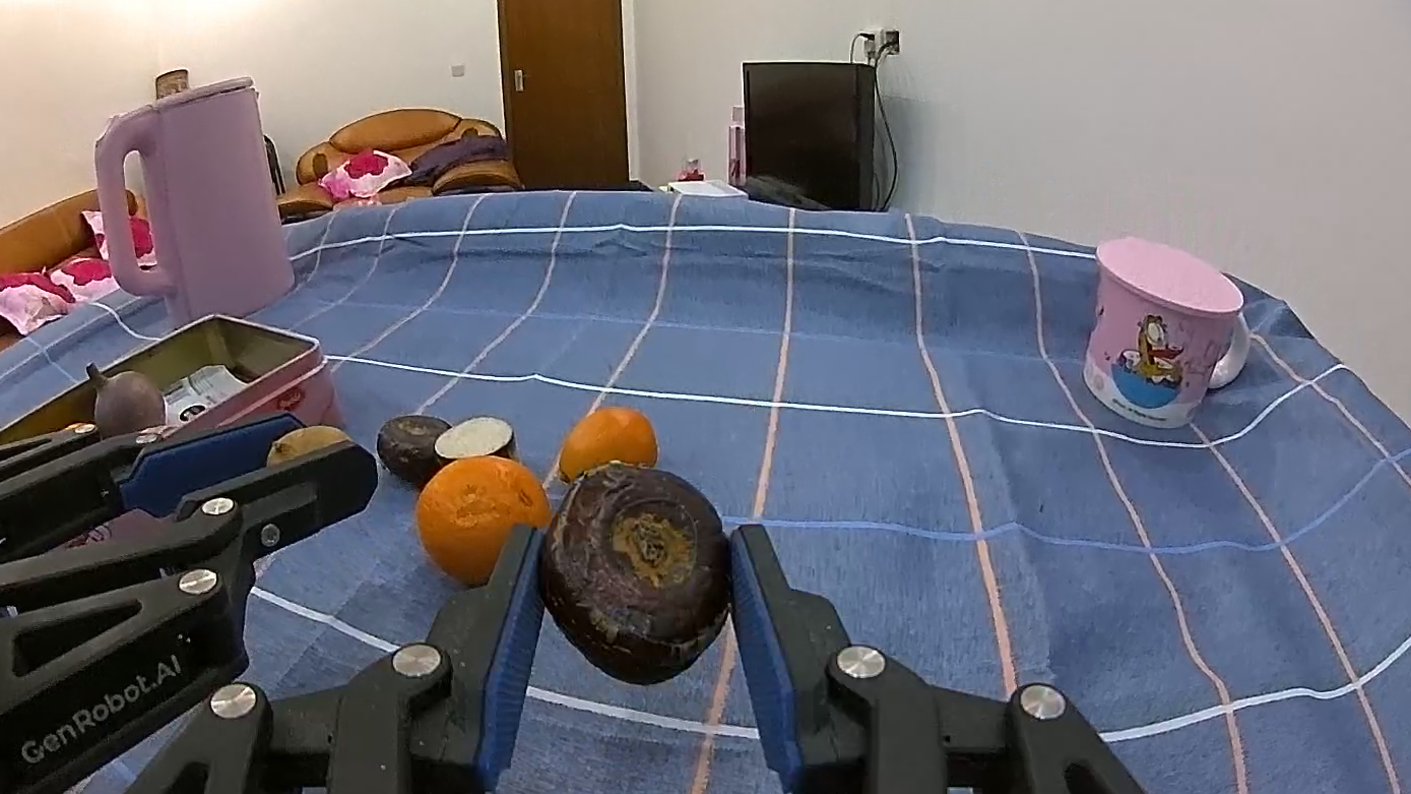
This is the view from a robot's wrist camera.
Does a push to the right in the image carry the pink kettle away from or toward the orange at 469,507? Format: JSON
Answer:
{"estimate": "toward"}
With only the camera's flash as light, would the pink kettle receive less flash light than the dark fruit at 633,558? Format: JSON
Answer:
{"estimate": "yes"}
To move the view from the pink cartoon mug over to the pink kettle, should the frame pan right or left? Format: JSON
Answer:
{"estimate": "left"}
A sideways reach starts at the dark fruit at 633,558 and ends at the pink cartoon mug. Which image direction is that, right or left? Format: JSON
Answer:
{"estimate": "right"}
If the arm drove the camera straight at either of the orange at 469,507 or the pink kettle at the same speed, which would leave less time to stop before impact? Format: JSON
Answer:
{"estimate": "the orange"}
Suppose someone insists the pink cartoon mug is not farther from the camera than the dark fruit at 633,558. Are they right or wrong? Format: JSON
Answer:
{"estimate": "wrong"}
